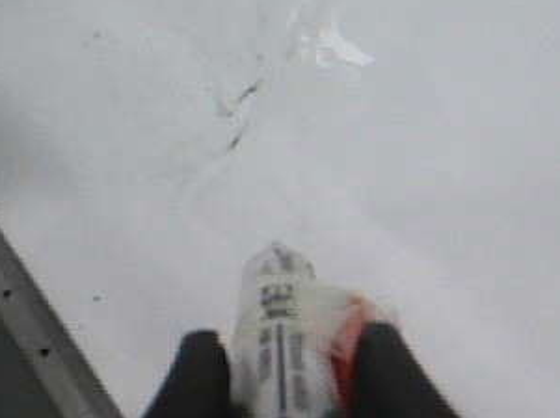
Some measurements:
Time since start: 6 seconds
**Is the point at (194,52) in excess of 25 in from the lens?**
Nope.

**How far is the point at (466,4) from where the picture was taken (inches)?**
9.2 in.

**Quick sanity check: the point at (173,389) more than 1.6 in out from the camera?**
Yep.

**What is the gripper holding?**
It appears to be holding a whitish, printed item with some red on it.

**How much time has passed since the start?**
6 seconds have passed since the start.

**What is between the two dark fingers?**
a whitish item with dark print

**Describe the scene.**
Two dark gripper fingers are at the bottom of a blurry view, with a whitish item with dark print and a red patch between them. Behind it is a broad white surface with a few dark marks and a bright glare spot. A grey strip with small dark dots runs along the lower left.

**what is distance of the point at (287,404) to the camera
Answer in inches.**
4.1 in.

